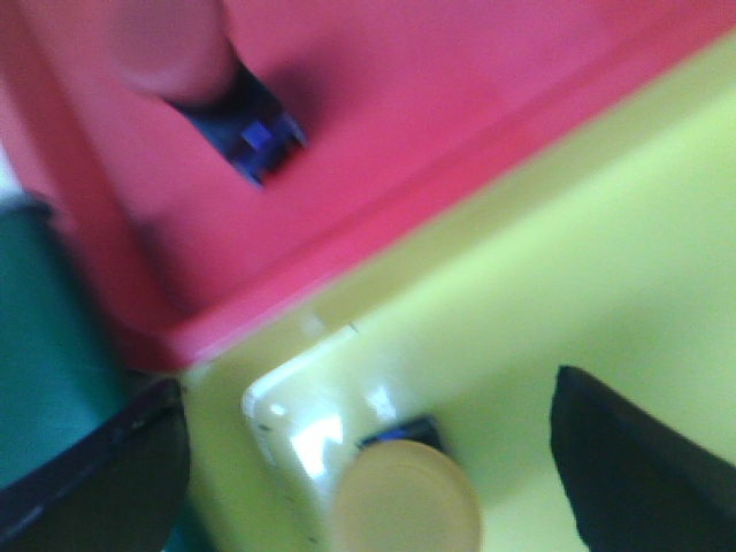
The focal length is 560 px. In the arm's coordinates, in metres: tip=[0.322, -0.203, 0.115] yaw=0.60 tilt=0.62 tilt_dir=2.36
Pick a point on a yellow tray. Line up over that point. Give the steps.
Yellow tray: pixel (593, 261)
Where the gripper would land: (414, 412)
Offset right in the picture ≈ 0.070 m
Offset up in the picture ≈ 0.054 m
Picture right, in the arm's axes = (cos(yaw), sin(yaw)) = (cos(0.60), sin(0.60)) = (0.825, 0.565)
Picture up, in the arm's axes = (-sin(yaw), cos(yaw)) = (-0.565, 0.825)
Move = offset right × picture right + offset up × picture up = 0.070 × (0.825, 0.565) + 0.054 × (-0.565, 0.825) = (0.027, 0.084) m
Goal = tip + move = (0.322, -0.203) + (0.027, 0.084) = (0.349, -0.119) m
Distance to move = √(0.027² + 0.084²) = 0.088 m
Lined up already (within 0.02 m)? 0.088 ≥ 0.02, so no
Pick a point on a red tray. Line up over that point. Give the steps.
Red tray: pixel (420, 100)
Where the gripper would land: (414, 412)
Offset right in the picture ≈ 0.008 m
Offset up in the picture ≈ 0.127 m
Picture right, in the arm's axes = (cos(yaw), sin(yaw)) = (cos(0.60), sin(0.60)) = (0.825, 0.565)
Picture up, in the arm's axes = (-sin(yaw), cos(yaw)) = (-0.565, 0.825)
Move = offset right × picture right + offset up × picture up = 0.008 × (0.825, 0.565) + 0.127 × (-0.565, 0.825) = (-0.065, 0.109) m
Goal = tip + move = (0.322, -0.203) + (-0.065, 0.109) = (0.257, -0.094) m
Distance to move = √((-0.065)² + 0.109²) = 0.127 m
Lined up already (within 0.02 m)? 0.127 ≥ 0.02, so no
